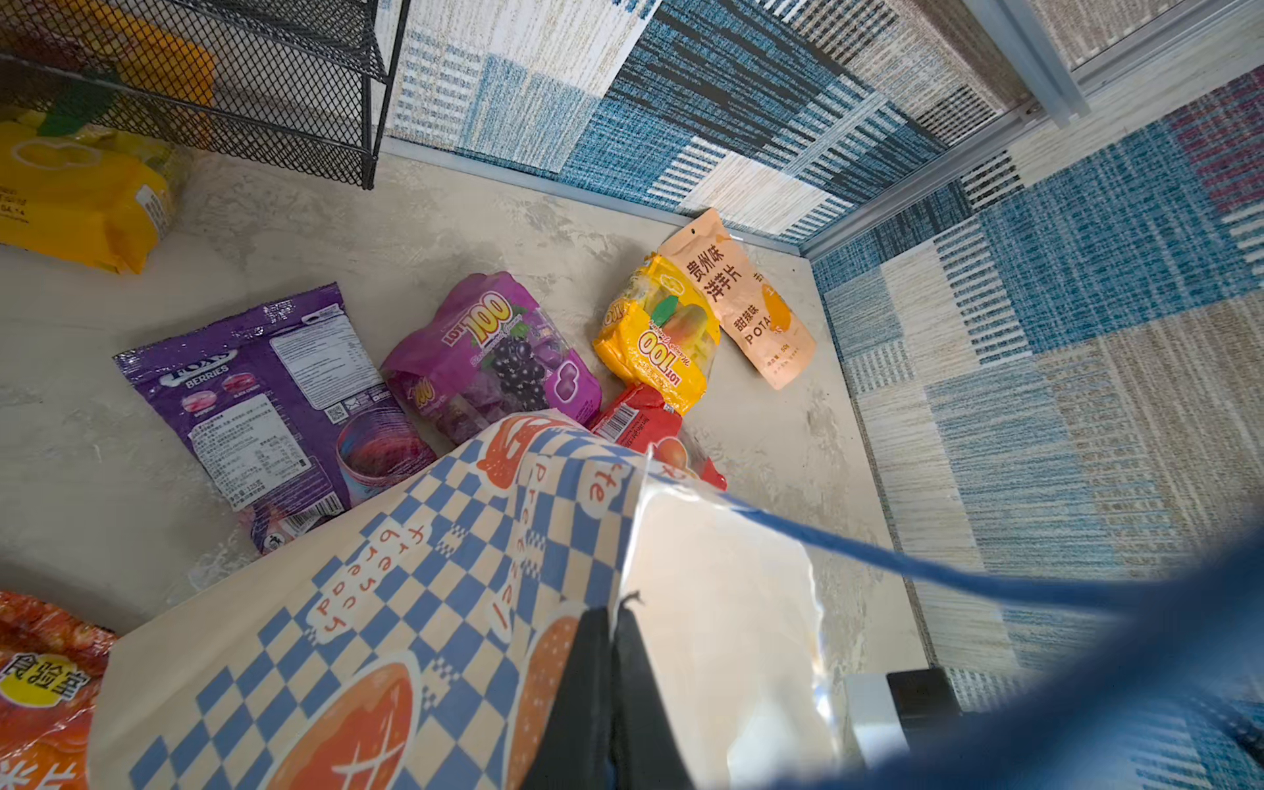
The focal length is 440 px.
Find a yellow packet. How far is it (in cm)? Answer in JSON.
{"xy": [656, 343], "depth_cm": 49.3}
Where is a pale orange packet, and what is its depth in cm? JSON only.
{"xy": [752, 311], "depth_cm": 63.8}
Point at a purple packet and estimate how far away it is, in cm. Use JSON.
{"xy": [270, 393], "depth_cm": 31.1}
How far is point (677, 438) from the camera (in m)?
0.463
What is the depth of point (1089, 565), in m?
0.582
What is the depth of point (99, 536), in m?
0.268
